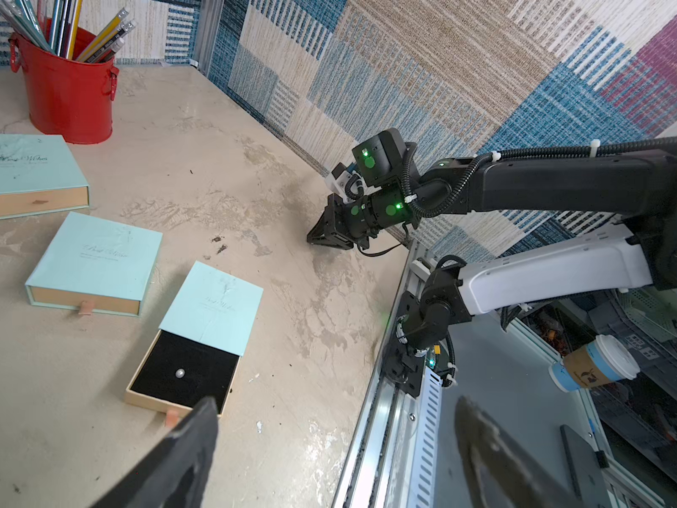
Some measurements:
How far is the drawer-style jewelry box seen at <213, 306> from where the picture was taken? Answer in a sentence.

In this image, the depth of the drawer-style jewelry box seen at <213, 306> is roughly 0.330 m.

Camera distance of the surface at <117, 140>? Answer in a sentence.

Along the camera's viewing axis, the surface at <117, 140> is 0.444 m out.

Distance from camera: which is greater, the surface at <669, 61> or the surface at <205, 418>? Answer in a sentence.

Between the surface at <669, 61> and the surface at <205, 418>, the one lying at greater depth is the surface at <669, 61>.

Identify the one closer to the camera: the surface at <637, 48> or the surface at <177, 274>. Answer in a sentence.

Comparing how far the surface at <637, 48> and the surface at <177, 274> are from the camera, the nearer is the surface at <177, 274>.

Which is nearest the camera out of the surface at <313, 210> and the surface at <250, 349>? Answer in a sentence.

Of the surface at <313, 210> and the surface at <250, 349>, the shallower in depth is the surface at <250, 349>.

Measure how far the surface at <637, 48> and the drawer-style jewelry box seen at <213, 306> are from each other. Answer in a sentence.

The distance from the surface at <637, 48> to the drawer-style jewelry box seen at <213, 306> is 0.733 m.

